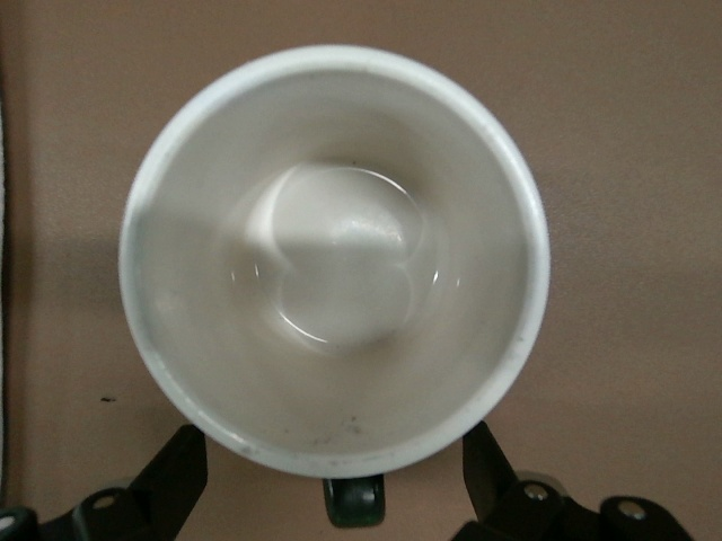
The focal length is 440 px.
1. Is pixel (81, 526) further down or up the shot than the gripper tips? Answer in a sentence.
In the shot, pixel (81, 526) appears further down.
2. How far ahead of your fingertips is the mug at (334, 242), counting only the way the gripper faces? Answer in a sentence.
The approach depth from the fingertips to the mug at (334, 242) is about 0.02 m.
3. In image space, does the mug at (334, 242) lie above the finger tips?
Yes.
